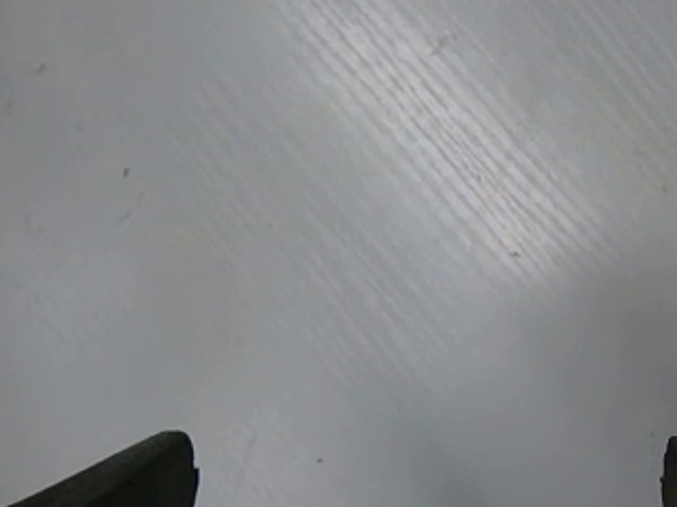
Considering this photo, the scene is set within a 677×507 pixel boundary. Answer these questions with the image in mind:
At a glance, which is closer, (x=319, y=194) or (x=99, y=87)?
(x=319, y=194)

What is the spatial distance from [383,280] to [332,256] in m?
0.02

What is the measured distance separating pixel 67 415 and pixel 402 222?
0.15m

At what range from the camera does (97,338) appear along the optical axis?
334 millimetres

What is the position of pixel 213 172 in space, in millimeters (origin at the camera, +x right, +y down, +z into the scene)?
(-45, -29, 323)

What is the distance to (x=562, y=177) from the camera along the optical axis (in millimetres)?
289

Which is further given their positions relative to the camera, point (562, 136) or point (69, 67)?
point (69, 67)

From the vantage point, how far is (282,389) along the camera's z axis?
0.31 meters

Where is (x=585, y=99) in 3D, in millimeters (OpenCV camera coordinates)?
(85, -53, 288)

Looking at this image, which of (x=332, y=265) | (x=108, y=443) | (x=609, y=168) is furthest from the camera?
(x=108, y=443)

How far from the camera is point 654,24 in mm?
282

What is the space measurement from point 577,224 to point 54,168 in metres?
0.20

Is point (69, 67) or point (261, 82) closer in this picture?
point (261, 82)

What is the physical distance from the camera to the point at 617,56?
0.28 m

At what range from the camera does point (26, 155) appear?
344 mm

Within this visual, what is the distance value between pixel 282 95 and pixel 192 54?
3.8 cm

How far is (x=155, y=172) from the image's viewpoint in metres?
0.33

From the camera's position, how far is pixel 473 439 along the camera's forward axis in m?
0.29

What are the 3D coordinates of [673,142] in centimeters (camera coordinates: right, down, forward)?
(11.4, -3.8, 27.9)

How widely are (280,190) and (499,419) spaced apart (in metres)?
0.12

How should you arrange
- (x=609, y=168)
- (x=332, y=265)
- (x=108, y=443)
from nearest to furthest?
(x=609, y=168) → (x=332, y=265) → (x=108, y=443)

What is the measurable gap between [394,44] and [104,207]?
4.91 inches

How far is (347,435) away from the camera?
306mm
